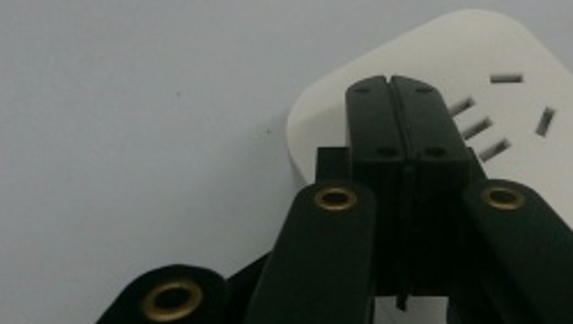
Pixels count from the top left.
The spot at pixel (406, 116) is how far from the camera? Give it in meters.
0.088 m.
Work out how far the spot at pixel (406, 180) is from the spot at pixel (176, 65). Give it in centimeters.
10.6 cm.
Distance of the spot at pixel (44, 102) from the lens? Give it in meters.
0.164 m.
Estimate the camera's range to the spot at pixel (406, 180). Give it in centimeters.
7.8 cm.
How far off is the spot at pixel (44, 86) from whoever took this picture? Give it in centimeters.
16.7 cm.
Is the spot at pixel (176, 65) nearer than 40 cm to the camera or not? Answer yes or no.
Yes.
